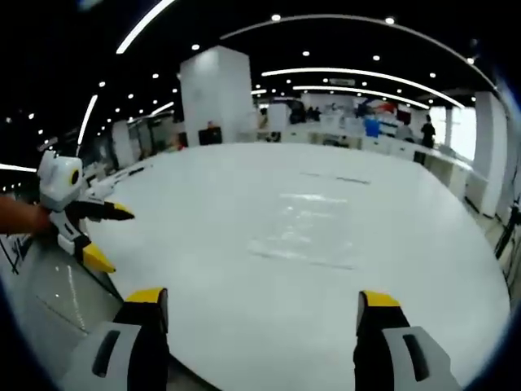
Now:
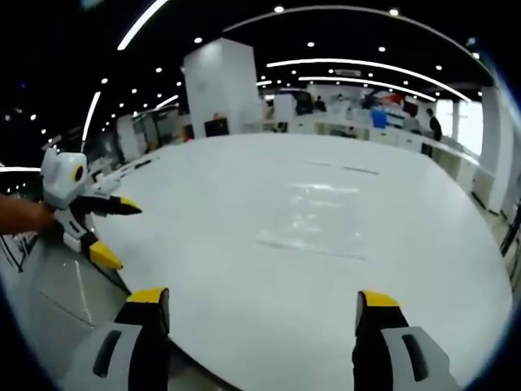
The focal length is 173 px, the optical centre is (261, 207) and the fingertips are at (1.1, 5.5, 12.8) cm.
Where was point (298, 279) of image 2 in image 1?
[290, 288]
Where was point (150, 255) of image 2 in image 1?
[142, 260]
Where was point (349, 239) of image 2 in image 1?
[340, 248]
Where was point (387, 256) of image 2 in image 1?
[378, 264]
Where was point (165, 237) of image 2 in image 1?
[158, 243]
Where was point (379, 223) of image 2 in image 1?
[371, 232]
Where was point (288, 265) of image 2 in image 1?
[280, 274]
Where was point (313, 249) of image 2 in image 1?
[305, 259]
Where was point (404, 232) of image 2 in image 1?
[395, 240]
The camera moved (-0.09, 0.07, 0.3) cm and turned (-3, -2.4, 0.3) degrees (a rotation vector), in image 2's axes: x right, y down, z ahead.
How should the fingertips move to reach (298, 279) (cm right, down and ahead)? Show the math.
In image 1: (290, 288)
Lens distortion: small
Without the rotation = (290, 288) rotated by (3, 2.4, -0.3) degrees = (297, 278)
Shift in x = 297 - 298 = -1 px, too small to triangulate
Depth by eye ≈ 19.8 cm
Right of the camera ≈ 4.6 cm
Down from the camera ≈ 9.0 cm
From the fingertips = (right, down, depth) - fingertips = (4.6, 9.0, 19.8) - (1.1, 5.5, 12.8) = (3.5, 3.5, 7.0) cm
Is that point where the fingertips would close? no
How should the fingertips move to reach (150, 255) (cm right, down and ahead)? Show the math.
In image 1: (142, 260)
Lens distortion: too large to triangulate
Depth by eye ≈ 25.1 cm
Right of the camera ≈ -19.7 cm
Down from the camera ≈ 8.4 cm
From the fingertips = (right, down, depth) - fingertips = (-19.7, 8.4, 25.1) - (1.1, 5.5, 12.8) = (-20.8, 2.9, 12.3) cm
Is that point where the fingertips would close? no
